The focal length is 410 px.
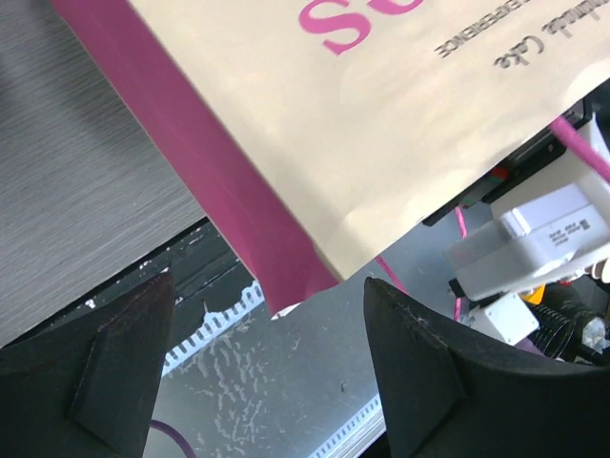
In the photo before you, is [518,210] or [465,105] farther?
[518,210]

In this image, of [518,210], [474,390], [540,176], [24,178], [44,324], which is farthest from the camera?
[44,324]

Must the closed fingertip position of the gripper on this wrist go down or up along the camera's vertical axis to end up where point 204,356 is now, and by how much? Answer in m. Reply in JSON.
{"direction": "down", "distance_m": 0.121}

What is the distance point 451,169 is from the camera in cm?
11.7

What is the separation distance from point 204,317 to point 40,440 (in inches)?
14.74

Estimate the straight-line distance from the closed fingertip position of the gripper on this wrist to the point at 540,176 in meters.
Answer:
0.12

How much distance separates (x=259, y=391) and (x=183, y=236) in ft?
0.82

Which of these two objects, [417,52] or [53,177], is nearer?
[417,52]

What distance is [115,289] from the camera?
357mm

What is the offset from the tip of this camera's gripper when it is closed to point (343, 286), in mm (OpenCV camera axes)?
(63, 56, 391)

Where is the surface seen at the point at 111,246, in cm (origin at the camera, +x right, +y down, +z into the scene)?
(-16.5, 1.5, 34.0)

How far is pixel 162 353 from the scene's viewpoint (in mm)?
129

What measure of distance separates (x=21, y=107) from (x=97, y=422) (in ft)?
0.88

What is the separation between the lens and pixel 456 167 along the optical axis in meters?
0.12

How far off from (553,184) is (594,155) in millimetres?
20

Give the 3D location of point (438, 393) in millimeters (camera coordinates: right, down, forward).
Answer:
(26, 32, 83)

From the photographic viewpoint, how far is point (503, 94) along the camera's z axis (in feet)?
0.41

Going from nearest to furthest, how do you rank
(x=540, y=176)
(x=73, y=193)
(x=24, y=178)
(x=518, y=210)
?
1. (x=518, y=210)
2. (x=540, y=176)
3. (x=24, y=178)
4. (x=73, y=193)

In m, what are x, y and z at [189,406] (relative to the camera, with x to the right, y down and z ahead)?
(-0.133, 0.203, 0.459)

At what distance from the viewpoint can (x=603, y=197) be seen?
156 mm

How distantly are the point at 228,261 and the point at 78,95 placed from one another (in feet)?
0.67

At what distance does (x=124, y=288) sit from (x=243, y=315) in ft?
0.46

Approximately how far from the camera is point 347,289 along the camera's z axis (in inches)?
21.56

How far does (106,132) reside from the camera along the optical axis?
305 millimetres

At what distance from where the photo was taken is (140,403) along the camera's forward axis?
0.351ft

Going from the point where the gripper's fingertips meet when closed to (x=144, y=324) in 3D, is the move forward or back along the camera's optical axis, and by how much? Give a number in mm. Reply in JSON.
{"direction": "back", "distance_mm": 39}

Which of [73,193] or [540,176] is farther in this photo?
[73,193]
